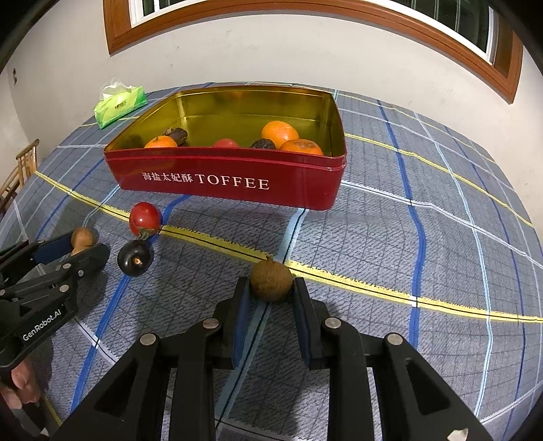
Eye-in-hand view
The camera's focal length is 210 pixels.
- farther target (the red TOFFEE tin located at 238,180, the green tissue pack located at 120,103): The green tissue pack.
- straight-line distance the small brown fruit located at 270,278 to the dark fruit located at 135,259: 9.3cm.
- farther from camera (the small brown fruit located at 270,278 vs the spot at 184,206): The spot at 184,206.
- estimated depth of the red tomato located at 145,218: 13.8cm.
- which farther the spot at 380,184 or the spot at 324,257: The spot at 380,184.
